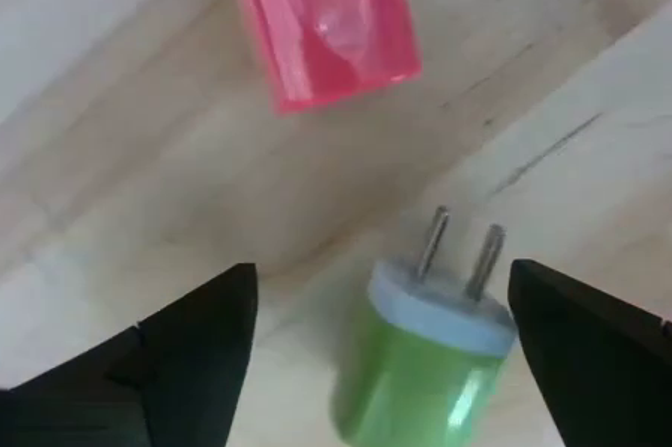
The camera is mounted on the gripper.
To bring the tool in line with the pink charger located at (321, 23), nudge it left.
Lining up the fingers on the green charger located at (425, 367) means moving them 5 millimeters right and 8 millimeters down.
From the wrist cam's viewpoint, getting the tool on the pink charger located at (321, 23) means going up.
